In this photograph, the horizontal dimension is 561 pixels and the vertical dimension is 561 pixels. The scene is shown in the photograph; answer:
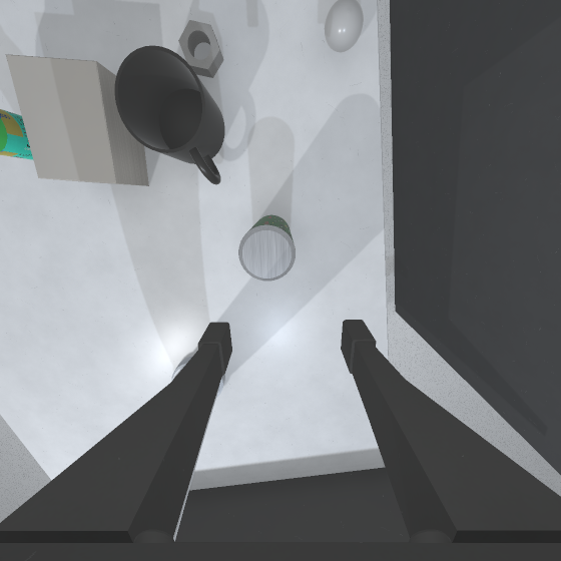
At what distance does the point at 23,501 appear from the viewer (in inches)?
63.55

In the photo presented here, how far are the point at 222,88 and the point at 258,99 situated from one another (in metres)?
0.044

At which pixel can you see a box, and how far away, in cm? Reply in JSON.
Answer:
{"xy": [75, 121], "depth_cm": 23.3}

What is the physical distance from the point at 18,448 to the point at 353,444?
83.70 inches

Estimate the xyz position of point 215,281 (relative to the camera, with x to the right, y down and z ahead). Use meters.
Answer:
(-0.101, 0.001, 0.363)

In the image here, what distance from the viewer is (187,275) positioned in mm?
360

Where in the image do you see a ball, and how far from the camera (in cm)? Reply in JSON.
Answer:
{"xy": [344, 25], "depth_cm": 23.2}

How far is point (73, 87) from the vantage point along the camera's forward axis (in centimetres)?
22.4

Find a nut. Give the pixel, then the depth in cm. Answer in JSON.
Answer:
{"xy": [197, 37], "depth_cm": 25.7}

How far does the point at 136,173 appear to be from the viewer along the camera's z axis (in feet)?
0.944

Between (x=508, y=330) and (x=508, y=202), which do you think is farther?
(x=508, y=330)

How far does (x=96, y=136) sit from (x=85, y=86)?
4.2cm

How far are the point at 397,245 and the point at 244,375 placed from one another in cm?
85.3

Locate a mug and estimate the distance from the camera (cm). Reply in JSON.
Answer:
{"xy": [169, 108], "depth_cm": 28.4}

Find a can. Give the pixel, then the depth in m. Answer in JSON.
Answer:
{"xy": [267, 249], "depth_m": 0.211}

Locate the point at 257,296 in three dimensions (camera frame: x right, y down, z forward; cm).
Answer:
(-3.6, 2.5, 37.2)

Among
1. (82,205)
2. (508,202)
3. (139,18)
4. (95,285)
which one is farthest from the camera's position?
(508,202)

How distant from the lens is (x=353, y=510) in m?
0.450

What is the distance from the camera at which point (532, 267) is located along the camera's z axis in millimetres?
445

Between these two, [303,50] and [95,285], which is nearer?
[303,50]

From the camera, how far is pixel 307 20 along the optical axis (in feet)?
0.852

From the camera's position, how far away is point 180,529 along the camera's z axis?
470 mm
